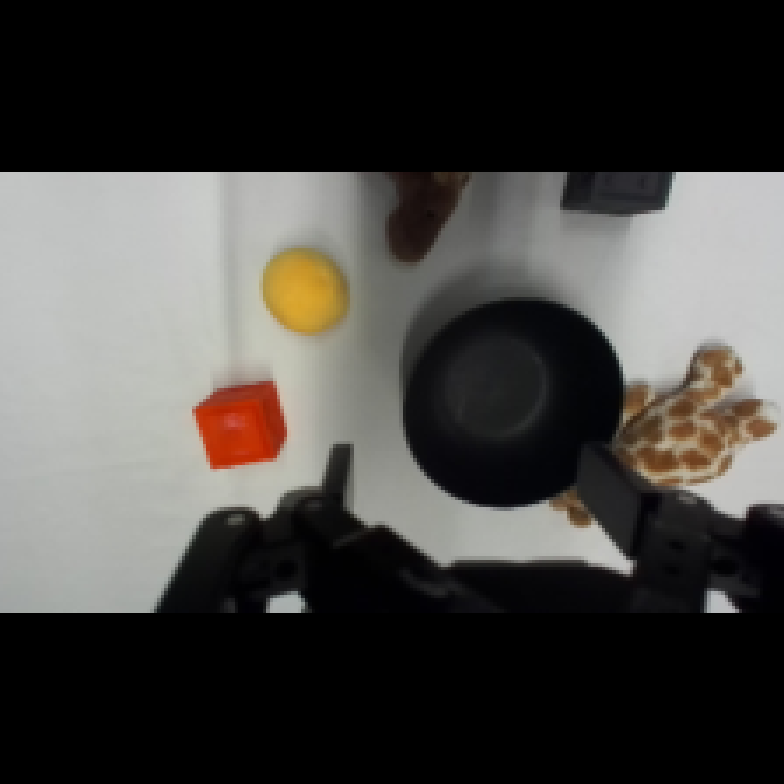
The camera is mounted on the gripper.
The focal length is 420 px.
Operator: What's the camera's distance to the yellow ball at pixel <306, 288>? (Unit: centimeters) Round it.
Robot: About 31 centimeters.
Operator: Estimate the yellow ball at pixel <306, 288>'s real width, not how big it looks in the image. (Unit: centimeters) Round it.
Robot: About 6 centimeters.
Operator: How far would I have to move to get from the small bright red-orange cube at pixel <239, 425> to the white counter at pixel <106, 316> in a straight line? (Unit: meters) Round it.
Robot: About 0.16 meters.
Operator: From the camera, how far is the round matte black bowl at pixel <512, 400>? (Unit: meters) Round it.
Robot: About 0.39 meters.
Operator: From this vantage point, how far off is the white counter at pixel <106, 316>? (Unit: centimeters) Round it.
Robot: About 37 centimeters.
